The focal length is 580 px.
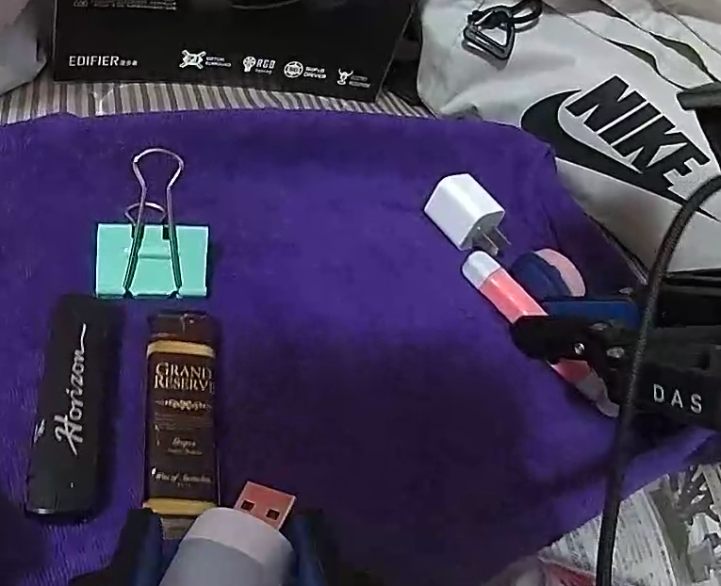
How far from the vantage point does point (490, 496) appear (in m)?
0.202

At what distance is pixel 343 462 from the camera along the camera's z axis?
188 millimetres

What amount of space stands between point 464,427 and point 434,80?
0.846ft

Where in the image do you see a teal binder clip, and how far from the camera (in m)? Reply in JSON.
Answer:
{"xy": [153, 261], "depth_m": 0.199}

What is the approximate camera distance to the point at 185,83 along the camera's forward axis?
12.70 inches

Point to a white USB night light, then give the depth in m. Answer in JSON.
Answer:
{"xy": [229, 577], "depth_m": 0.096}

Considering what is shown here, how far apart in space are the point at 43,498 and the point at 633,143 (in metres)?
0.367

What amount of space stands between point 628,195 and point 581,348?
0.582 feet

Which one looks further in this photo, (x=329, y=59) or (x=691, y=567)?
(x=329, y=59)

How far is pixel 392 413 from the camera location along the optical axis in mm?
210

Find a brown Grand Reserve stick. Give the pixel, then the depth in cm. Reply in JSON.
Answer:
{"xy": [181, 422], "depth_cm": 16.4}

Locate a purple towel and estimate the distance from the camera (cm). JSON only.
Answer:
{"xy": [328, 309], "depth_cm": 23.0}

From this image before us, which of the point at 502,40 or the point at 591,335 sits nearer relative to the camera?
the point at 591,335

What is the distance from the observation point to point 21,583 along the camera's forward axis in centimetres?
11.8

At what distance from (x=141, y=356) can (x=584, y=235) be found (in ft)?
0.792

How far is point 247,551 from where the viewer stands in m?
0.099

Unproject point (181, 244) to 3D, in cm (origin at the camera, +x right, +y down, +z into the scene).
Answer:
(-6.4, -1.8, 20.3)

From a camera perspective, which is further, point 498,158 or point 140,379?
point 498,158

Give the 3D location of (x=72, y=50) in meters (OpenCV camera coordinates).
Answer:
(-0.150, -0.142, 0.273)

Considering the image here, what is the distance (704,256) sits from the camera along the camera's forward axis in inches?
13.79

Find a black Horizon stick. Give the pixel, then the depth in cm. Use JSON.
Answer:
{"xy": [69, 417], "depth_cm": 14.9}

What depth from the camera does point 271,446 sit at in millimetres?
182
